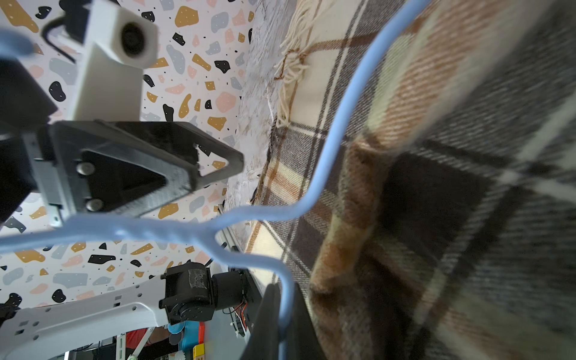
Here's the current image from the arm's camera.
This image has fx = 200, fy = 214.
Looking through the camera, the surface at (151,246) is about 63 centimeters away.
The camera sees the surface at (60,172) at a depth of 12 centimeters.
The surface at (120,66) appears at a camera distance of 15 centimeters.
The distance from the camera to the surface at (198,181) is 13 centimeters.
